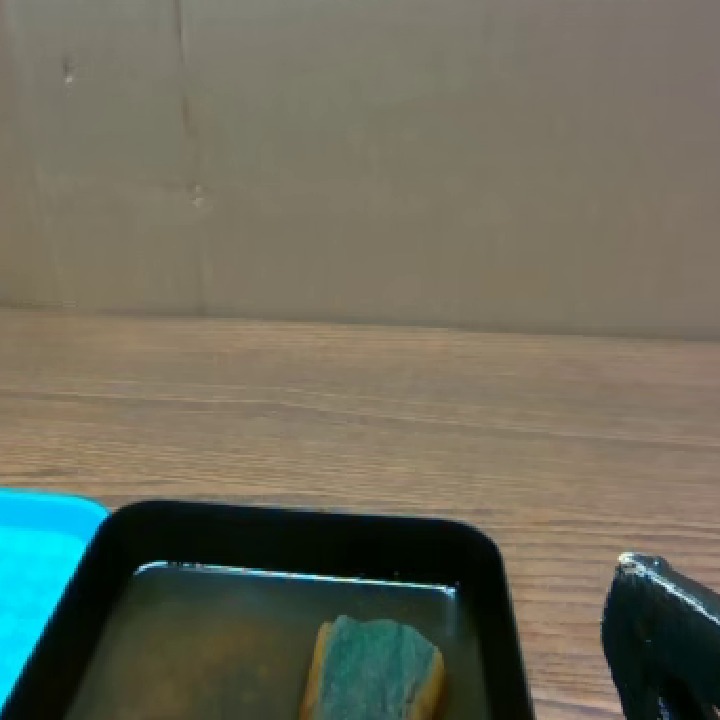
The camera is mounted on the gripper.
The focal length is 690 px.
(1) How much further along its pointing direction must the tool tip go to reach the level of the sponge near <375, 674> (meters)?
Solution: 0.108 meters
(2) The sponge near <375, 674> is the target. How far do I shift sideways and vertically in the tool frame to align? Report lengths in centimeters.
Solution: right 3.8 centimeters and down 14.9 centimeters
